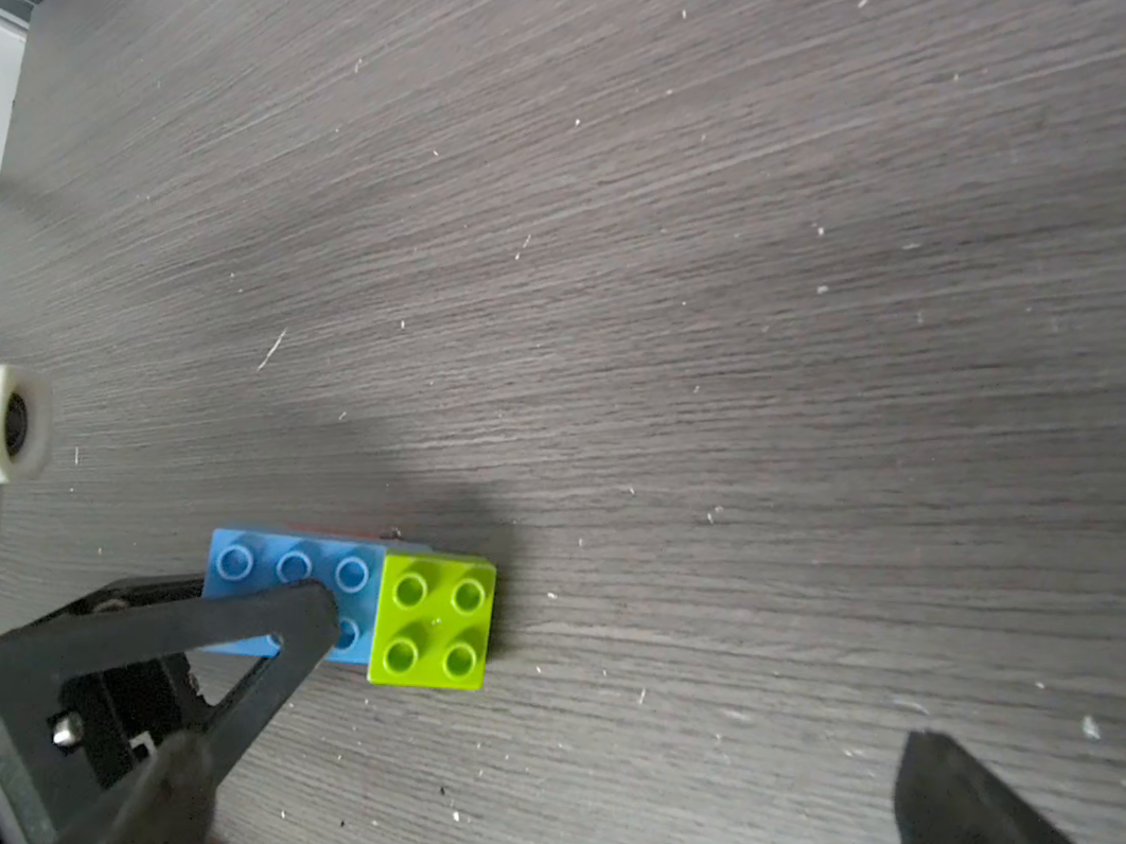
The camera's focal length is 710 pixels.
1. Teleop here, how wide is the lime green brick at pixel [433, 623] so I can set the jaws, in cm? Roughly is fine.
roughly 3 centimetres
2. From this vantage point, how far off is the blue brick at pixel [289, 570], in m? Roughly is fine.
Approximately 0.20 metres.
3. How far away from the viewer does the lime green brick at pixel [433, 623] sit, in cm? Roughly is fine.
It's roughly 20 centimetres from the lens.
